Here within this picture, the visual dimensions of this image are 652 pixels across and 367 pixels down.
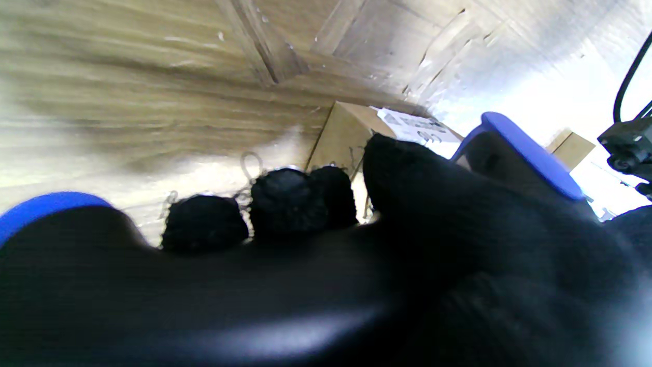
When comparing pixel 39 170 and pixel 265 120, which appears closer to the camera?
pixel 39 170

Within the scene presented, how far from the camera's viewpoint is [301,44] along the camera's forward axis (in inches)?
4.59

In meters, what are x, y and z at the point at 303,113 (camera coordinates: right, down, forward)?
(-0.011, -0.035, 0.142)

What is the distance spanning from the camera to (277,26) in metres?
0.106

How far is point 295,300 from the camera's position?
64 mm

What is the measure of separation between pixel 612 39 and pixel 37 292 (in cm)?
52.4

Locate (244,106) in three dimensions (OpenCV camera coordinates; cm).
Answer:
(-3.4, -3.3, 12.1)

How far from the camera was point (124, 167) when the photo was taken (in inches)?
4.28

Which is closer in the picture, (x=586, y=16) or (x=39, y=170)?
(x=39, y=170)

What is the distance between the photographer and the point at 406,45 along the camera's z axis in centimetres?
15.0

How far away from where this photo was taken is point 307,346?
0.202ft

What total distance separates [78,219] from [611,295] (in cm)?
12.2

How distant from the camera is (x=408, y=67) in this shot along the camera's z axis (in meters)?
0.163

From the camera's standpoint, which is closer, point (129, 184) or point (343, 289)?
point (343, 289)

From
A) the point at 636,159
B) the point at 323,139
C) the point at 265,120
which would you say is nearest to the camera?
the point at 265,120

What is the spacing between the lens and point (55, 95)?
3.30 inches

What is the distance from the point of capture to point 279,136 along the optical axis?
0.142m

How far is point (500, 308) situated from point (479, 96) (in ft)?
0.734

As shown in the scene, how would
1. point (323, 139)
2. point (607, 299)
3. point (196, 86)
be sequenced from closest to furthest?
point (607, 299)
point (196, 86)
point (323, 139)

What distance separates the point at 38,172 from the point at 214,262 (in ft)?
0.257

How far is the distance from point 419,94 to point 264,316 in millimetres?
169

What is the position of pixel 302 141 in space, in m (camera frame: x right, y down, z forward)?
(-0.012, -0.023, 0.154)
